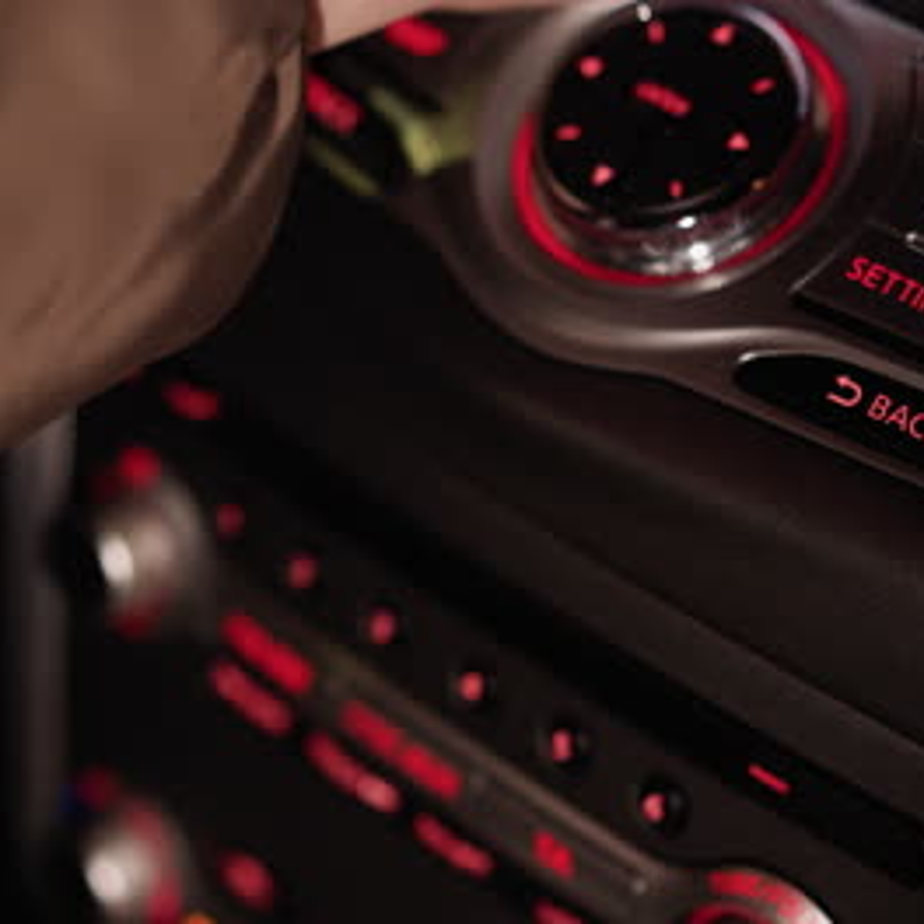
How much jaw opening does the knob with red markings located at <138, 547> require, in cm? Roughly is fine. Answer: About 3 centimeters.
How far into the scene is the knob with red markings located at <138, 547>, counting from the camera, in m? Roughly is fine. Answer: About 0.49 meters.
